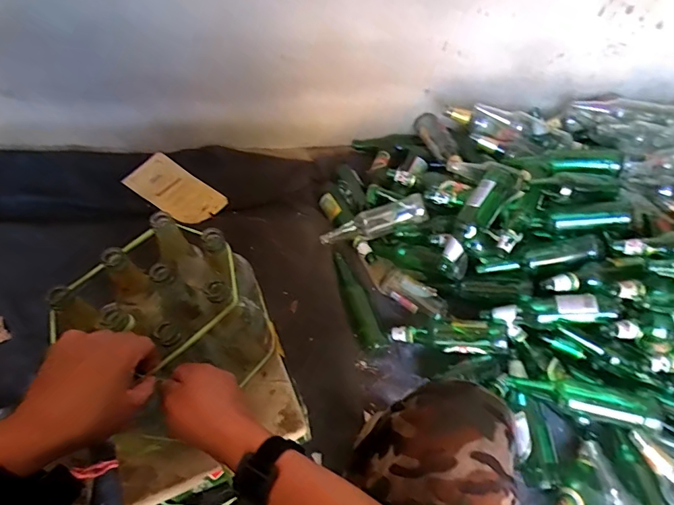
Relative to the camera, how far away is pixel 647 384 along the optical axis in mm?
901

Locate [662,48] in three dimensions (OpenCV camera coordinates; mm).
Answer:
(821, -517, 1147)

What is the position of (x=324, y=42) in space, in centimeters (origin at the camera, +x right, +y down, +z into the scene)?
(-3.2, -54.0, 116.8)

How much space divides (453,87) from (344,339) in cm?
72.1

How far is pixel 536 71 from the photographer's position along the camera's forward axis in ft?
3.85

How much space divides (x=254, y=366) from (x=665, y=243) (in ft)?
2.79

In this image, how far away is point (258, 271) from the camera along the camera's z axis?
105.3 centimetres

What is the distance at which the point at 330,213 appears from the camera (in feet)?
3.73

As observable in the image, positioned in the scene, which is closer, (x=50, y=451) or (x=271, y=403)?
(x=50, y=451)

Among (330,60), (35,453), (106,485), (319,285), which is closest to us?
(35,453)

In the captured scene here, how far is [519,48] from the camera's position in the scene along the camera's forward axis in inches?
44.06

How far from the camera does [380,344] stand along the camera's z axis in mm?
979

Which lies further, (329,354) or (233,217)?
(233,217)

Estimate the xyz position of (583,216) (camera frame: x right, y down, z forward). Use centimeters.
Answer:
(54.6, -8.0, 100.6)

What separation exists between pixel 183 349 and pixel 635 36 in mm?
1257

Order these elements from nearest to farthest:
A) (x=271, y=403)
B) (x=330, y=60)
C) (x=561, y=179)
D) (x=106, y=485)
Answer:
(x=271, y=403), (x=106, y=485), (x=561, y=179), (x=330, y=60)

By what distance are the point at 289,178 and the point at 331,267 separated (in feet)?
0.99

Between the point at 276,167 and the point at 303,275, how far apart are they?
329 mm

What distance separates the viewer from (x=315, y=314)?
102.9 cm

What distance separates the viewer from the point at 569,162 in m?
1.07

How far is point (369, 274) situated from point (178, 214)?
49.8 centimetres

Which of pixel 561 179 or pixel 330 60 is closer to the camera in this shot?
pixel 561 179

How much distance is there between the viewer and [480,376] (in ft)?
3.13
